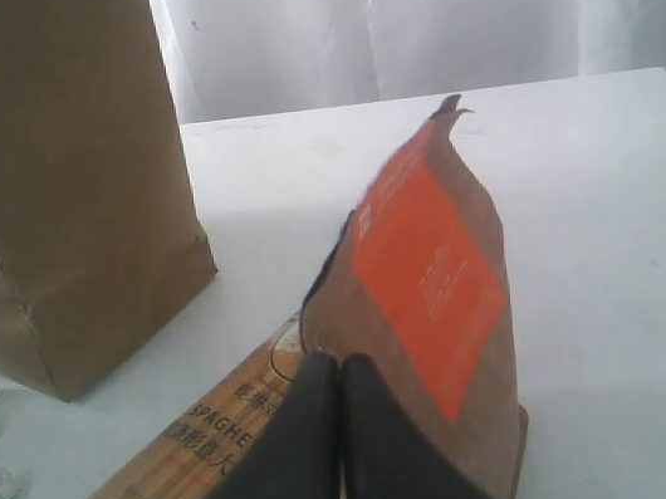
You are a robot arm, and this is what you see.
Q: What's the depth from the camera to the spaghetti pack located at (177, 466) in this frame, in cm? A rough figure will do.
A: Around 30 centimeters.
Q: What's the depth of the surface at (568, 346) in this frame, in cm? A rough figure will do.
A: Around 36 centimeters.
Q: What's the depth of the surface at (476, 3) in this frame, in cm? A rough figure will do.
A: Around 74 centimeters.
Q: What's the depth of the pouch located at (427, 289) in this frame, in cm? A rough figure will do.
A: Around 19 centimeters.
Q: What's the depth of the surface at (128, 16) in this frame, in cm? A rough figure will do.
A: Around 34 centimeters.
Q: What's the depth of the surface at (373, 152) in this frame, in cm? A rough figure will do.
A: Around 63 centimeters.
